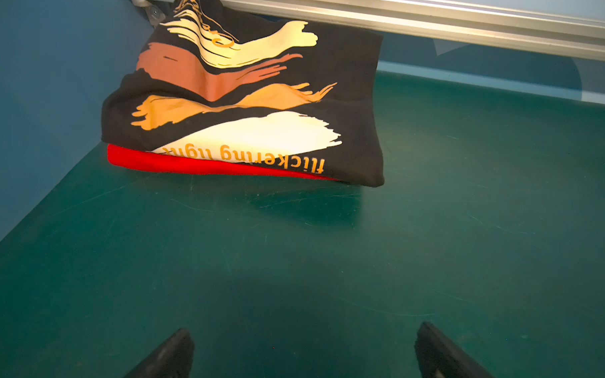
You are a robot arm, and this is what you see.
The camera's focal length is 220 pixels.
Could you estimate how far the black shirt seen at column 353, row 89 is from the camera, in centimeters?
The black shirt seen at column 353, row 89 appears at a camera distance of 22.6cm.
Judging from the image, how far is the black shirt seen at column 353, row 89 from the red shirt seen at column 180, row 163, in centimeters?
Measured in 3D, the distance from the black shirt seen at column 353, row 89 to the red shirt seen at column 180, row 163 is 17.5cm.
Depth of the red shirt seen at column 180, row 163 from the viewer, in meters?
The red shirt seen at column 180, row 163 appears at a camera distance of 0.192m.
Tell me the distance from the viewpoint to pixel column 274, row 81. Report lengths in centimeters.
The estimated depth of pixel column 274, row 81 from the camera is 22.4cm.
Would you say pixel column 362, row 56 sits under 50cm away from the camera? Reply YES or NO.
YES.
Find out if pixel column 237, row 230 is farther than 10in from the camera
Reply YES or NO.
NO.
